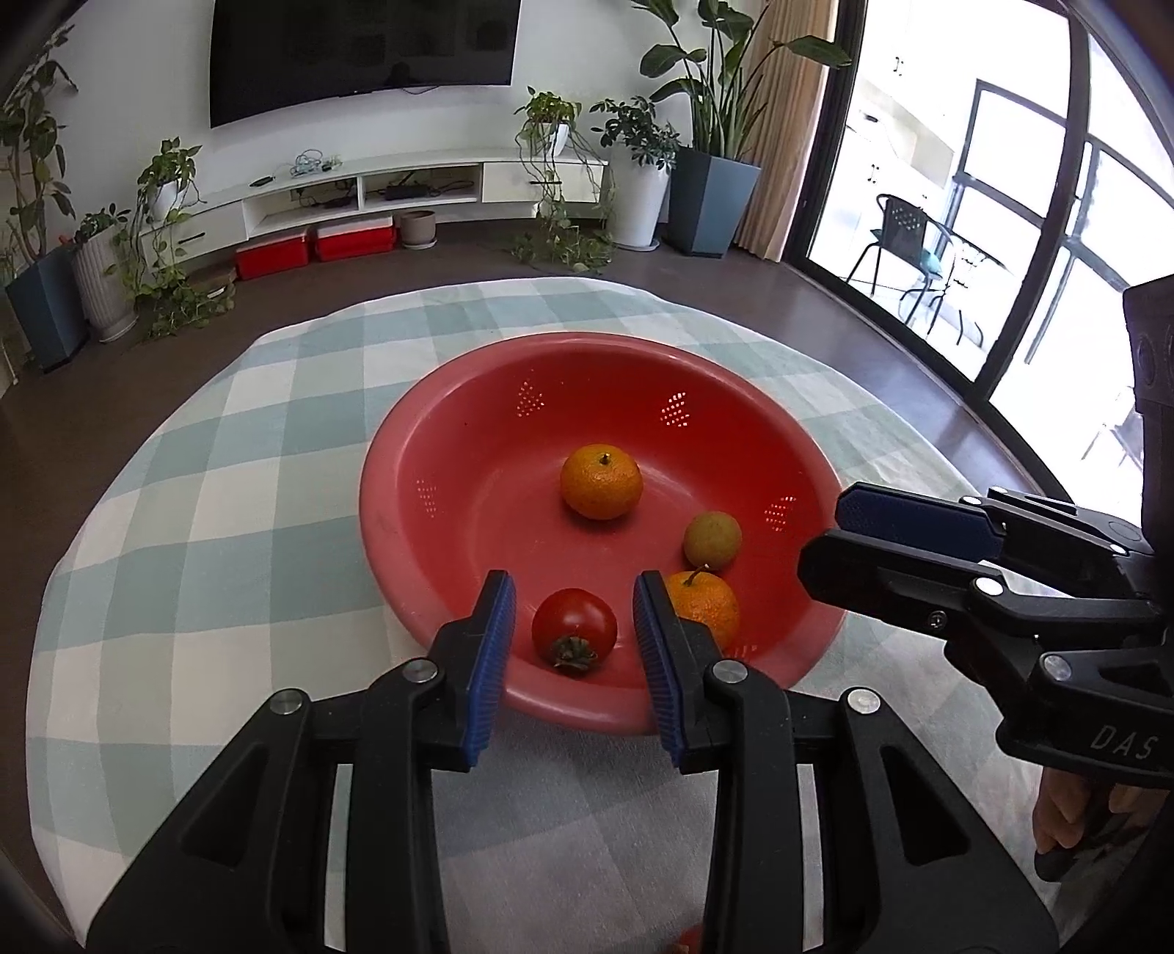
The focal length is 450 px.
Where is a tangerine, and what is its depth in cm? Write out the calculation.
Pixel: (601, 481)
Edges: (560, 482), (643, 482)
Size in pixels = 643 - 560 = 83 px
Actual size ≈ 3.8 cm
Distance from the camera = focal length · actual size / size in pixels = 450 · 3.8 / 83 = 20.6 cm
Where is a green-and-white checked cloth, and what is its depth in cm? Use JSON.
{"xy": [213, 584], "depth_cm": 15.7}
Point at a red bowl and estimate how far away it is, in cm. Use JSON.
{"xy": [458, 492], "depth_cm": 20.0}
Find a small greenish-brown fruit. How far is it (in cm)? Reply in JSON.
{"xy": [715, 534], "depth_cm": 19.2}
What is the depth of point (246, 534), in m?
0.18
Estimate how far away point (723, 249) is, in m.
2.05
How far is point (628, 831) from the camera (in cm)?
12.1
